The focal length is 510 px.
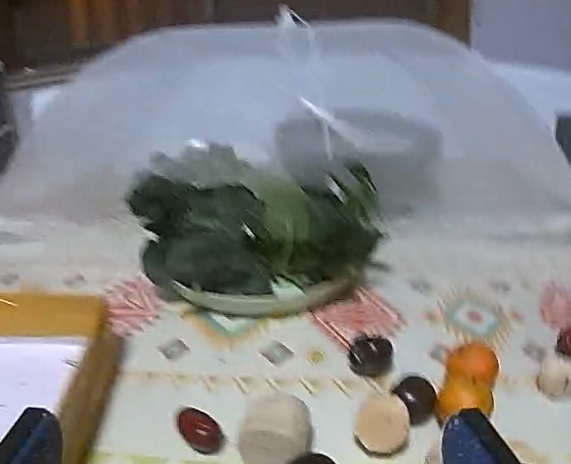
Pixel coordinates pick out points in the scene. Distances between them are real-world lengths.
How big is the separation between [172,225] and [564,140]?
0.550 meters

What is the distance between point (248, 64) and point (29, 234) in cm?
31.1

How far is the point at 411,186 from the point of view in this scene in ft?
1.607

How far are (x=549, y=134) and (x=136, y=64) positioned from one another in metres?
0.462

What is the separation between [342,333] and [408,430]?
0.368ft

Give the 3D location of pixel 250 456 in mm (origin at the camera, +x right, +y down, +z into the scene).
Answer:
(-16, 111, 235)

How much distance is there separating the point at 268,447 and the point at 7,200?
438mm

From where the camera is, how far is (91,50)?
1535mm

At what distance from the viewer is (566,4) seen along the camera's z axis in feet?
4.198

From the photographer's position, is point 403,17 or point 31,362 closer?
point 31,362

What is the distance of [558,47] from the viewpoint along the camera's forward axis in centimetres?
134.0

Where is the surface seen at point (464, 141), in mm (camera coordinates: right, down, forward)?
(188, -97, 508)

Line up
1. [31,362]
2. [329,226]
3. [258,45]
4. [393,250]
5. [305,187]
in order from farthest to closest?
[258,45], [393,250], [305,187], [329,226], [31,362]

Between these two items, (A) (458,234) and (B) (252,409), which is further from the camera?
(A) (458,234)

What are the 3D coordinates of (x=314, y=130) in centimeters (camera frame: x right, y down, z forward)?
(3.5, -11.9, 59.0)

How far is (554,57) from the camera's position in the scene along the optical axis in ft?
4.441

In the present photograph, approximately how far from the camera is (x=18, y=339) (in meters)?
0.327

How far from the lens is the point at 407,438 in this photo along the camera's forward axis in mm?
243

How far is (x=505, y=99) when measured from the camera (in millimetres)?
492

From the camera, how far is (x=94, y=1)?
147.1cm

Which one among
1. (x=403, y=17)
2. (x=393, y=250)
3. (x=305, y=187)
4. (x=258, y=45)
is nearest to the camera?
(x=305, y=187)

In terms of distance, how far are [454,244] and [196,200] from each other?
0.805 feet

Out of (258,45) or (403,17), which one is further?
(403,17)
